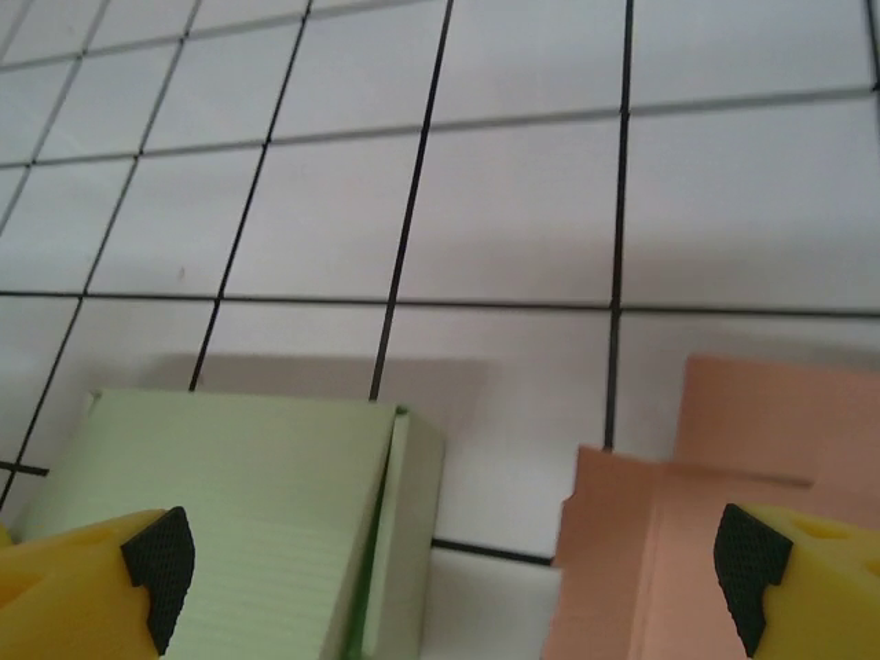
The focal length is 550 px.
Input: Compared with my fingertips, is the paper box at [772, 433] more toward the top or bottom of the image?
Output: Top
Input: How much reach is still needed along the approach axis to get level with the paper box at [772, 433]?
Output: 7.4 cm
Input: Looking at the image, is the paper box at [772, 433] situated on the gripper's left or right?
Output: Right
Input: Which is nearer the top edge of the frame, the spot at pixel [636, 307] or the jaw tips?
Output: The spot at pixel [636, 307]
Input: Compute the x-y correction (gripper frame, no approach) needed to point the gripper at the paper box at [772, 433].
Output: 10.5 cm to the right, then 3.3 cm down
